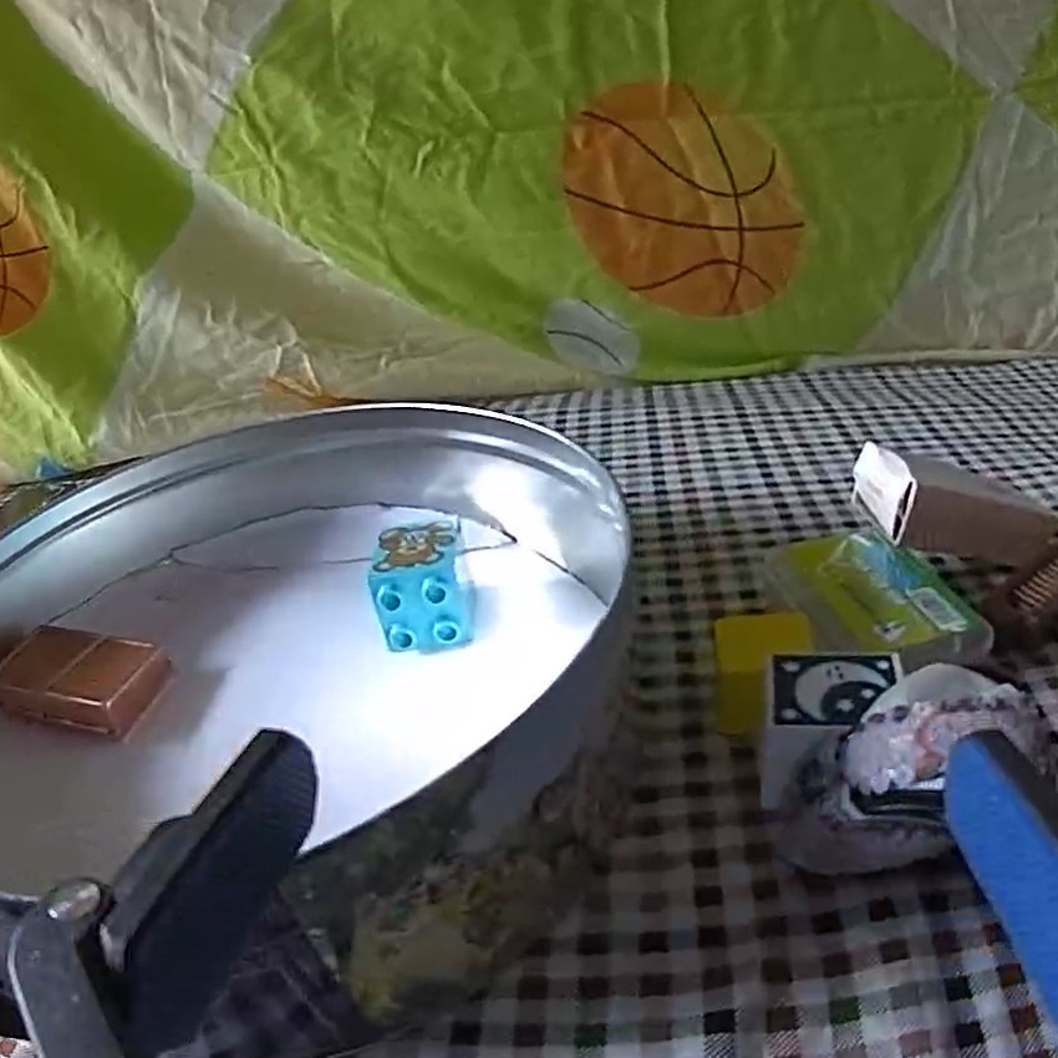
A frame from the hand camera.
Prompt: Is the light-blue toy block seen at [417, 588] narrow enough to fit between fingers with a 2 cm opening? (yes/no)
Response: No

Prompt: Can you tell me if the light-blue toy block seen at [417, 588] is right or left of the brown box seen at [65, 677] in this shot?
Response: Right

